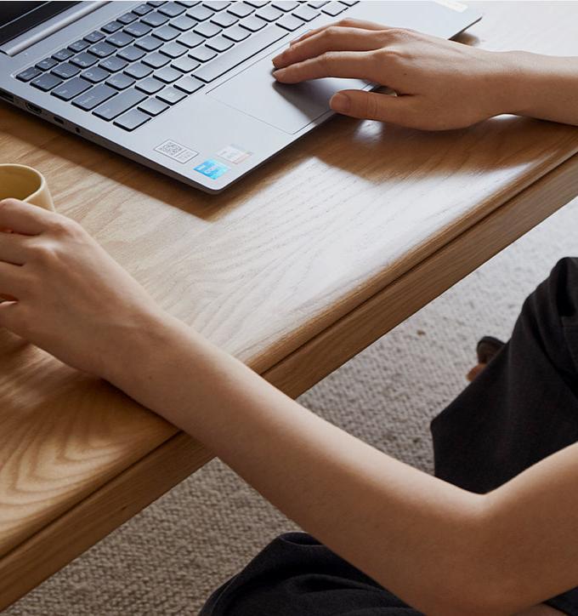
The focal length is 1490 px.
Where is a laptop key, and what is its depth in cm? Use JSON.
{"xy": [240, 54], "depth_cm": 113.8}
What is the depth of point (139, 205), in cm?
103.2
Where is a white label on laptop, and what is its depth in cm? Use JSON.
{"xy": [176, 151], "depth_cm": 104.8}
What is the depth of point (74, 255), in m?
0.941
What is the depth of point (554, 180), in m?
1.069
